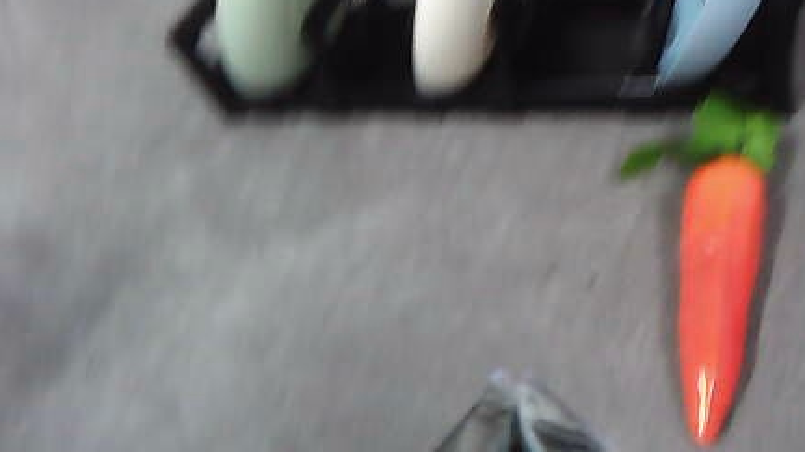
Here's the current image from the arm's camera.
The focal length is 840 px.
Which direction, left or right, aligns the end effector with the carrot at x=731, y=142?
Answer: Right, as far as I can tell.
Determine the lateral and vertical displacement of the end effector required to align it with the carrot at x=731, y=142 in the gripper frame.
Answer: You'd move 110 millimeters right and 35 millimeters down.
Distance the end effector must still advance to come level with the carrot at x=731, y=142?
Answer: About 302 millimeters along the axis.
